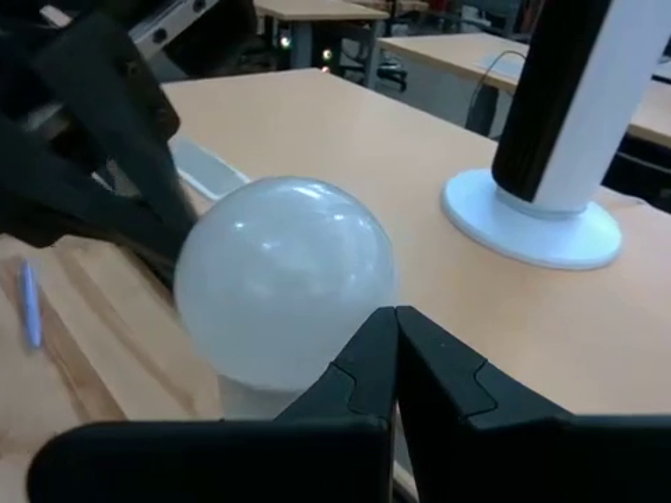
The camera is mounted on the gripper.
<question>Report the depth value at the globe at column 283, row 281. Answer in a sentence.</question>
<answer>Relative to the camera, the globe at column 283, row 281 sits at a depth of 12.6cm.</answer>
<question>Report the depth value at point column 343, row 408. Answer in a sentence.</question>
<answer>Relative to the camera, point column 343, row 408 sits at a depth of 6.2cm.</answer>
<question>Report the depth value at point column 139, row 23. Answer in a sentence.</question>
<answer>Relative to the camera, point column 139, row 23 sits at a depth of 17.2cm.</answer>
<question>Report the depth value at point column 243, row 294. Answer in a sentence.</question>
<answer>Relative to the camera, point column 243, row 294 sits at a depth of 12.7cm.</answer>
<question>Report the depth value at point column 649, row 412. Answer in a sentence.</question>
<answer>Relative to the camera, point column 649, row 412 sits at a depth of 45.0cm.</answer>
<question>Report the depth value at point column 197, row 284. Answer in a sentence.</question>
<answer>Relative to the camera, point column 197, row 284 sits at a depth of 13.2cm.</answer>
